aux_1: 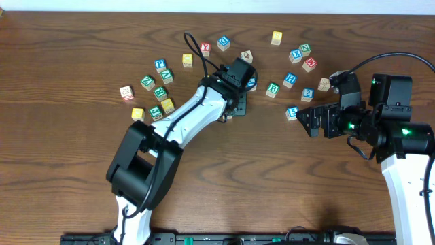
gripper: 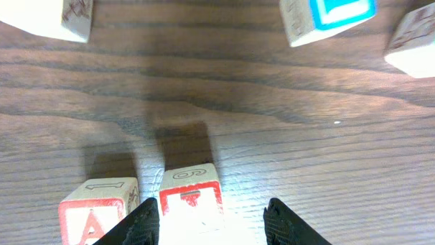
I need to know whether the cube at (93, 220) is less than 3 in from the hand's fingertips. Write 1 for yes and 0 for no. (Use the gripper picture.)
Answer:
1
